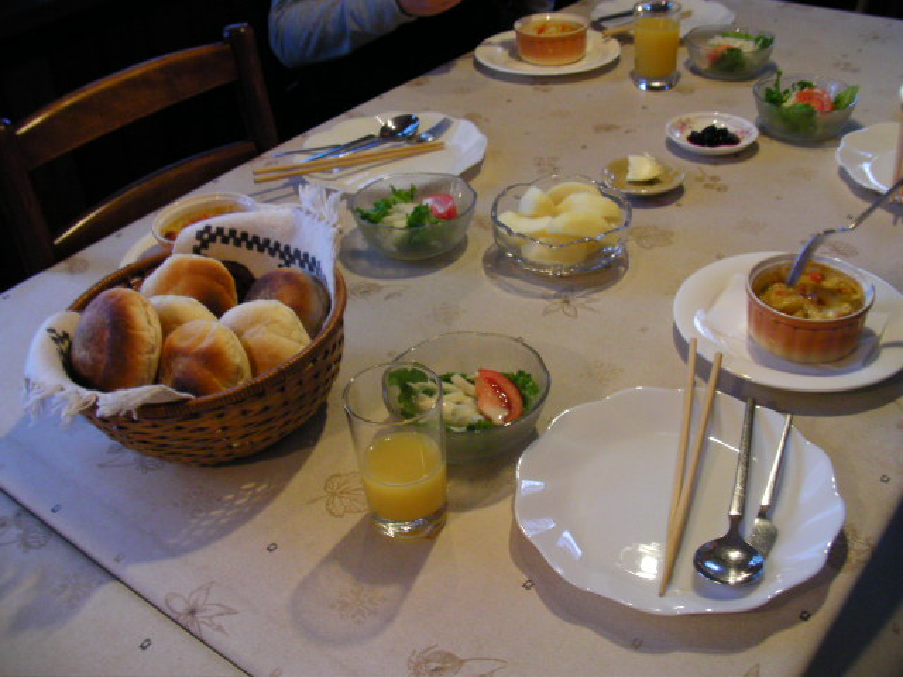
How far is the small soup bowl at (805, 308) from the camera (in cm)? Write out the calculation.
Edge pixels: (746, 299), (874, 299)
Real span ≈ 11.2 cm
Span in the image = 874 − 746 = 128 px
Focal length ≈ 990 px
Depth = focal length × real span / span in the image = 990 × 11.2 / 128 = 86.6 cm
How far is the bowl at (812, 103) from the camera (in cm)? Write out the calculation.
Edge pixels: (752, 89), (855, 108)
Real span ≈ 13.2 cm
Span in the image = √((855 − 752)² + (108 − 89)²) = 105 px
Depth = focal length × real span / span in the image = 990 × 13.2 / 105 = 124.5 cm
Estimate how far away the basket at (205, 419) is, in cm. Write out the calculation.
Edge pixels: (70, 305), (347, 305)
Real span ≈ 23.2 cm
Span in the image = 347 − 70 = 277 px
Depth = focal length × real span / span in the image = 990 × 23.2 / 277 = 82.9 cm
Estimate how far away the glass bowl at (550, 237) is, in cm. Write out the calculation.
Edge pixels: (491, 225), (630, 225)
Real span ≈ 13.9 cm
Span in the image = 630 − 491 = 139 px
Depth = focal length × real span / span in the image = 990 × 13.9 / 139 = 99.0 cm
